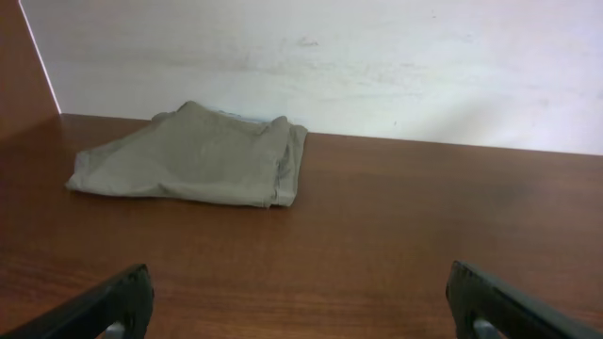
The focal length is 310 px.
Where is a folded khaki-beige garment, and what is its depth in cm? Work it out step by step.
Position in the image: (197, 154)
Edge pixels: (101, 145), (301, 159)
Apparent span = √((301 - 101)² + (159 - 145)²) = 200 px
Physical span ≈ 31.6 cm
Depth = focal length · physical span / apparent span = 310 · 31.6 / 200 = 49.0 cm
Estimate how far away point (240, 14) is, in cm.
54.0
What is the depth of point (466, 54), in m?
0.541
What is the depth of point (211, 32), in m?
0.559
